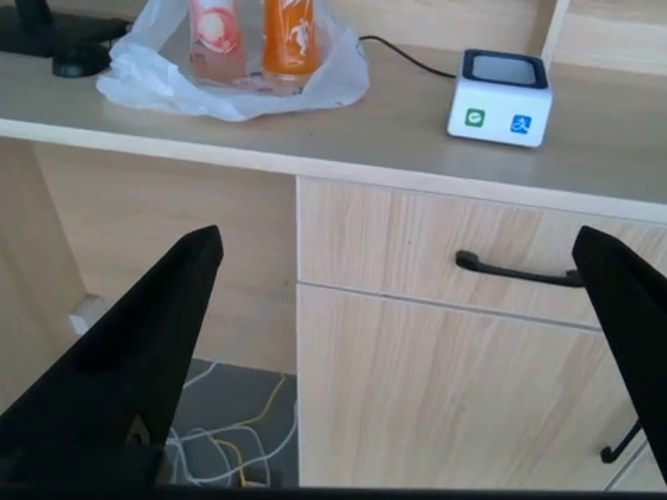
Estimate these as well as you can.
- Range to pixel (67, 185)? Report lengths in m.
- Roughly 1.154 m.
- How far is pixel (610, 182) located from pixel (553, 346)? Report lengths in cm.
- Roughly 19.5 cm.
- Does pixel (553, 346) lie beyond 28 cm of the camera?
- Yes.
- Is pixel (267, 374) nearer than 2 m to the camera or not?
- Yes.
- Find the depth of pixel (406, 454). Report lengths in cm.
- Roughly 68.0 cm.
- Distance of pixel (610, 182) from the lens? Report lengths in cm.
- Roughly 41.6 cm.
